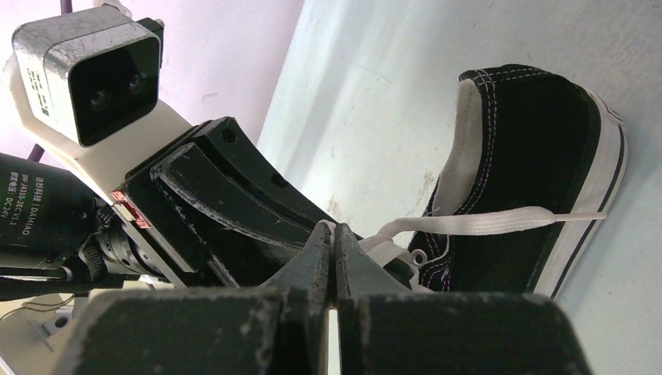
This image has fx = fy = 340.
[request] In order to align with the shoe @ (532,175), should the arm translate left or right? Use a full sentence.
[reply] For alignment with the shoe @ (532,175), the direction of travel is right.
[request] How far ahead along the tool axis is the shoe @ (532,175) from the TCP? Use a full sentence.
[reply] For the fingertips to be even with the shoe @ (532,175), the arm must advance 0.5 in.
